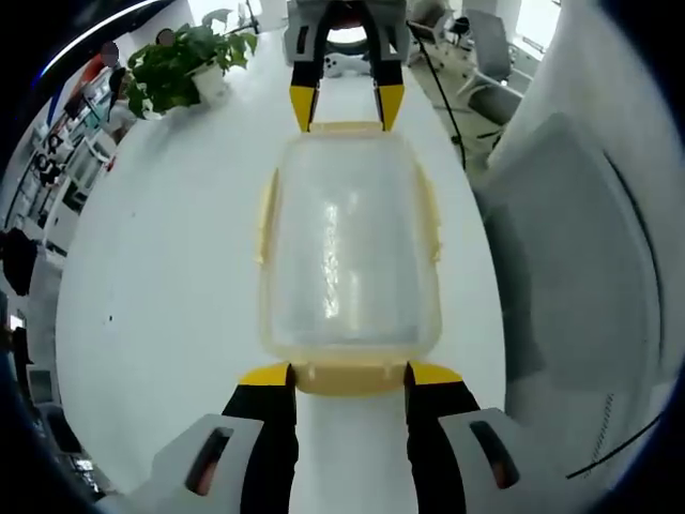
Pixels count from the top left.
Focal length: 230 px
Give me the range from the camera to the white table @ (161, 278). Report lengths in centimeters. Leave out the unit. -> 24.2
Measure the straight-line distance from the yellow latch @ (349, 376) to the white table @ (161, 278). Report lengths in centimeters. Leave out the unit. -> 30.0
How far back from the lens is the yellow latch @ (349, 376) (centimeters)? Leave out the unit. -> 11.1
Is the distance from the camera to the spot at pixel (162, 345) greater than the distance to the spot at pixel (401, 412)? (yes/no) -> yes
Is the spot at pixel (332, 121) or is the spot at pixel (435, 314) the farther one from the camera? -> spot at pixel (332, 121)
